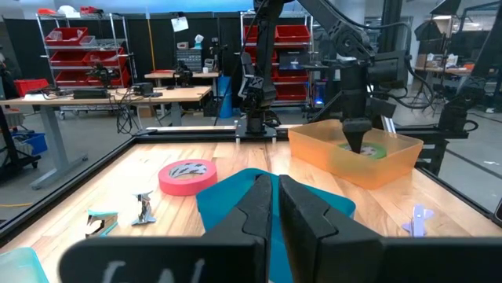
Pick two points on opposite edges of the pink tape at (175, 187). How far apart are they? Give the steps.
True span: about 11.2 cm
Edge pixels: (158, 177), (216, 177)
Span in pixels = 216 - 158 = 58 px
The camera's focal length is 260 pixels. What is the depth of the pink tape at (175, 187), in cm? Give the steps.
Distance = focal length * true span / span in pixels = 260 * 11.2 / 58 = 50.2 cm
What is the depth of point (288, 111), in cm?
402.0
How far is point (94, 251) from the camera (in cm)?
3.5
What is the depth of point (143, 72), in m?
4.43
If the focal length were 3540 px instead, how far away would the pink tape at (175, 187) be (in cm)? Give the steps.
Distance = focal length * true span / span in pixels = 3540 * 11.2 / 58 = 683.6 cm
